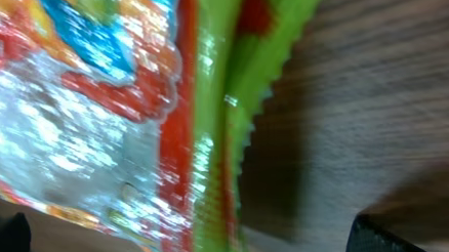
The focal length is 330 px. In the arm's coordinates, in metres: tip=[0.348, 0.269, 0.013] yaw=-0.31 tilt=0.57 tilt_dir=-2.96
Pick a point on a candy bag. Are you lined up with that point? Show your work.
Candy bag: pixel (66, 23)
Spot straight below the gripper: (229, 168)
Gap right in the picture: about -0.034 m
Gap up in the picture: about 0.054 m
Picture right, in the arm's axes = (cos(yaw), sin(yaw)) = (cos(-0.31), sin(-0.31)) = (0.952, -0.305)
Picture up, in the arm's axes = (-sin(yaw), cos(yaw)) = (0.305, 0.952)
Move = gap right * picture right + gap up * picture up = -0.034 * (0.952, -0.305) + 0.054 * (0.305, 0.952) = (-0.016, 0.062) m
Target = tip + move = (0.348, 0.269) + (-0.016, 0.062) = (0.332, 0.331) m
Length of the move = sqrt((-0.016)^2 + 0.062^2) = 0.064 m
Lined up (within 0.02 m)? 0.064 >= 0.02, so no
